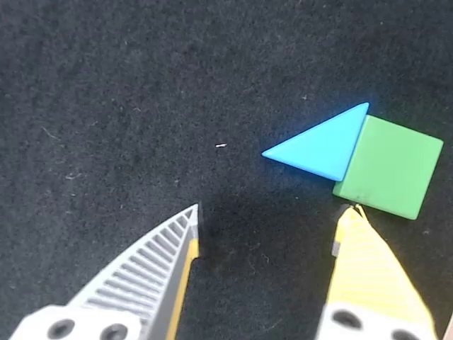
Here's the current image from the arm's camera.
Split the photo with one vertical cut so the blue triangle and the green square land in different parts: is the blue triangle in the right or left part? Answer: Left
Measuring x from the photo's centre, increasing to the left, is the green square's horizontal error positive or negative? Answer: Negative
